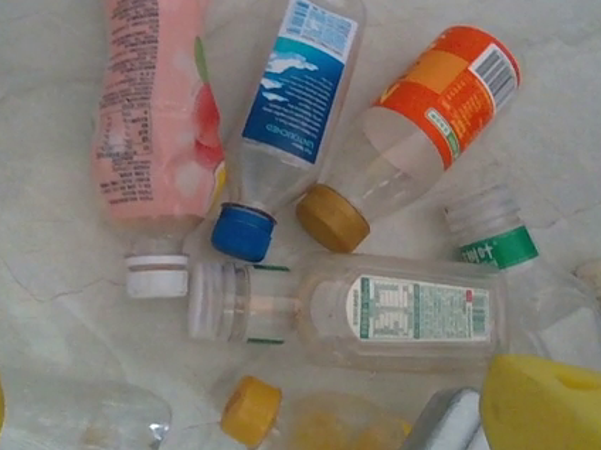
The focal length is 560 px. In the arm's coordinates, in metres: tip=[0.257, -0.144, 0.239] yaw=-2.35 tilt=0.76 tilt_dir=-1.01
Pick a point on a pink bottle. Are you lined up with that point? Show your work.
Pink bottle: pixel (158, 150)
Where the gripper would land if lowered vertically: (151, 349)
Error right in the image ≈ -0.005 m
Error up in the image ≈ 0.091 m
Image right, in the arm's axes = (cos(yaw), sin(yaw)) = (cos(-2.35), sin(-2.35)) = (-0.703, -0.711)
Image up, in the arm's axes = (-sin(yaw), cos(yaw)) = (0.711, -0.703)
Move = error right · image right + error up · image up = -0.005 · (-0.703, -0.711) + 0.091 · (0.711, -0.703) = (0.068, -0.060) m
New position = tip + move = (0.257, -0.144) + (0.068, -0.060) = (0.325, -0.204) m
Distance to move = √(0.068² + (-0.060)²) = 0.091 m
Lined up (within 0.02 m)? 0.091 ≥ 0.02, so no
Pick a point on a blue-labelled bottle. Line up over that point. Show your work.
Blue-labelled bottle: pixel (275, 159)
Where the gripper would land if lowered vertically: (151, 349)
Error right in the image ≈ 0.056 m
Error up in the image ≈ 0.094 m
Image right, in the arm's axes = (cos(yaw), sin(yaw)) = (cos(-2.35), sin(-2.35)) = (-0.703, -0.711)
Image up, in the arm's axes = (-sin(yaw), cos(yaw)) = (0.711, -0.703)
Move = error right · image right + error up · image up = 0.056 · (-0.703, -0.711) + 0.094 · (0.711, -0.703) = (0.027, -0.106) m
New position = tip + move = (0.257, -0.144) + (0.027, -0.106) = (0.284, -0.250) m
Distance to move = √(0.027² + (-0.106)²) = 0.109 m
Lined up already (within 0.02 m)? 0.109 ≥ 0.02, so no
